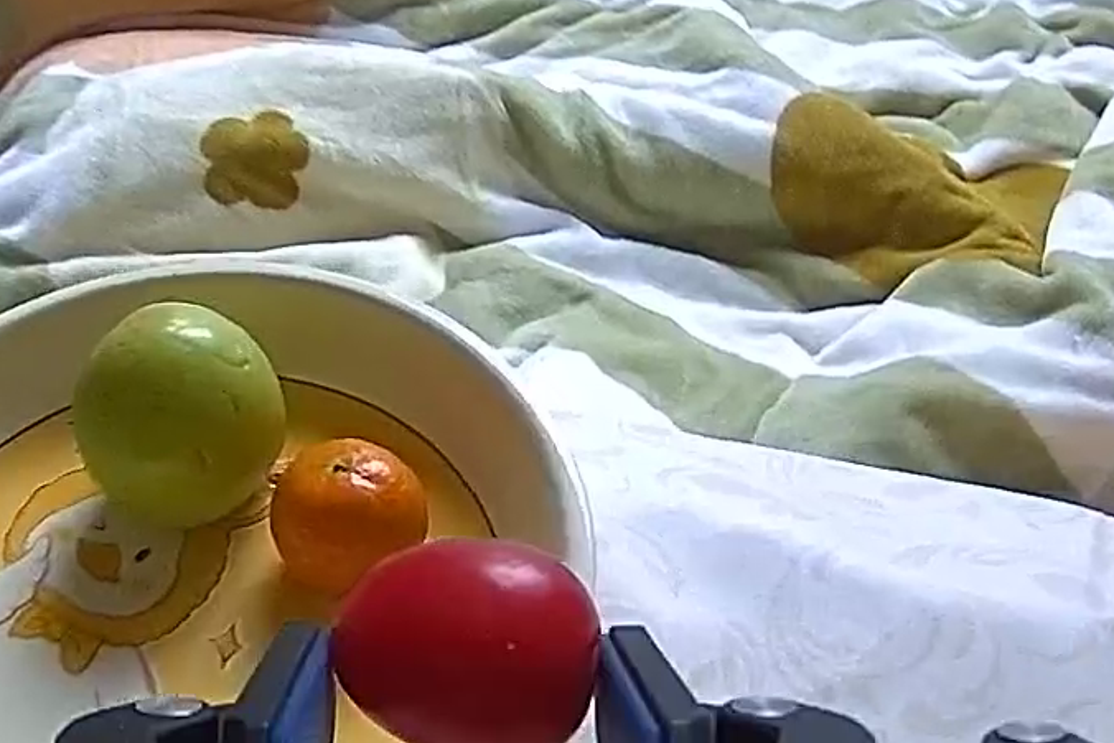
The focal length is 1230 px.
Of the small red tomato seen at 462,646 and the green apple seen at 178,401, the narrower object in reality is the small red tomato.
Along the image's vertical axis, the small red tomato seen at 462,646 is displaced from the green apple in this direction: down.
Pushing the green apple to the small red tomato seen at 462,646 moves it, in depth from the camera, closer
